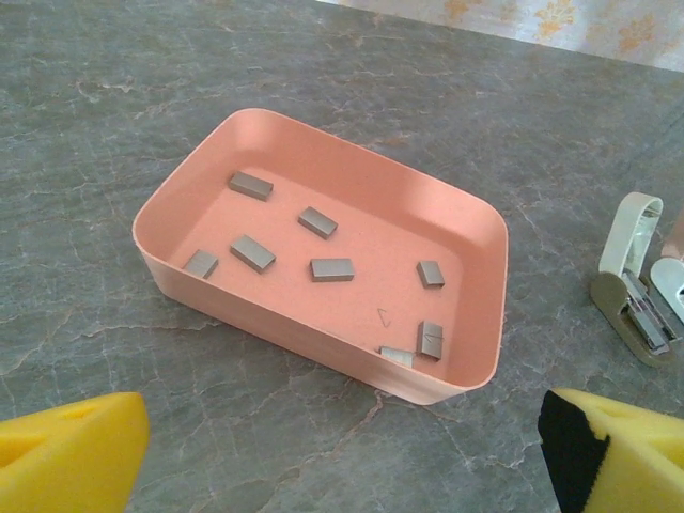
Q: From the viewpoint of this shot, is pixel [619, 228] under 43cm away?
A: yes
Q: Seen from the camera, which is farther off, the stapler at [631, 286] or the salmon-pink tray at [310, 333]?
A: The stapler is the more distant one.
Q: Pixel [142, 199] is how far from the camera? I need it in cm. Roughly is fine.
A: 25cm or so.
